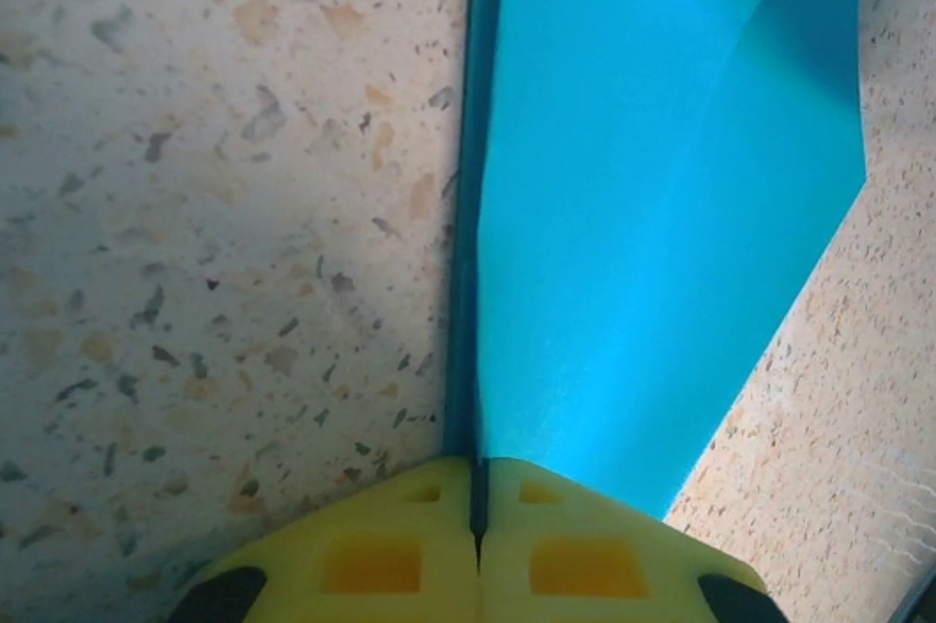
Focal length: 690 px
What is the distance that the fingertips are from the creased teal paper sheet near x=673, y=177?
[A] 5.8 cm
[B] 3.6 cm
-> A
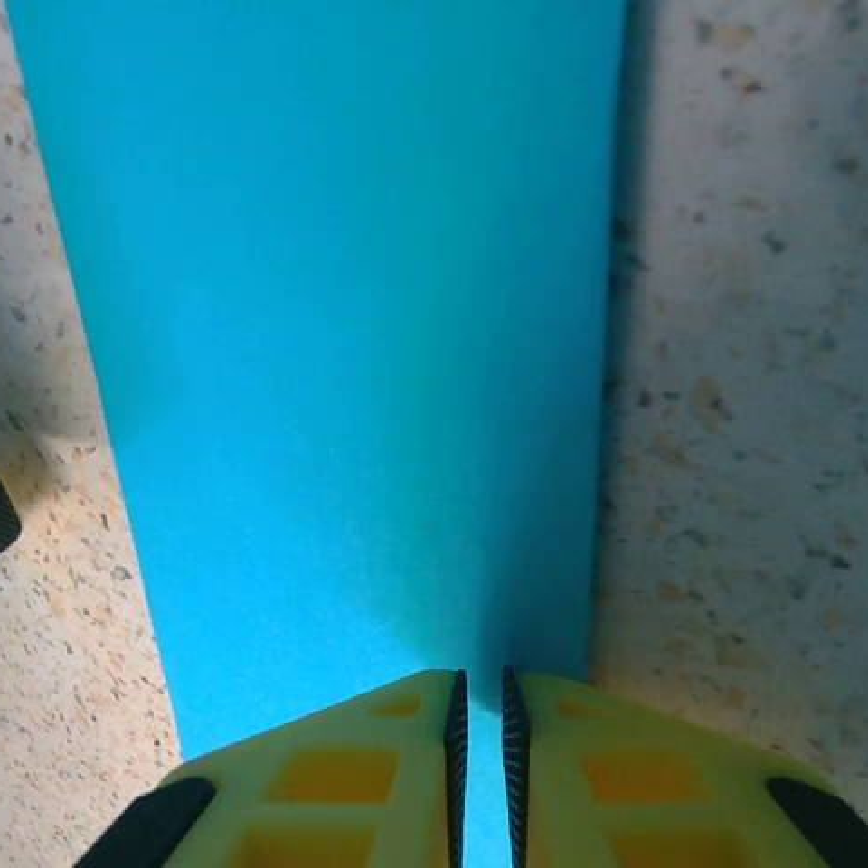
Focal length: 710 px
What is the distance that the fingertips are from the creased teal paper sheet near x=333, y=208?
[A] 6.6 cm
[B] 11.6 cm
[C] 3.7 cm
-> A
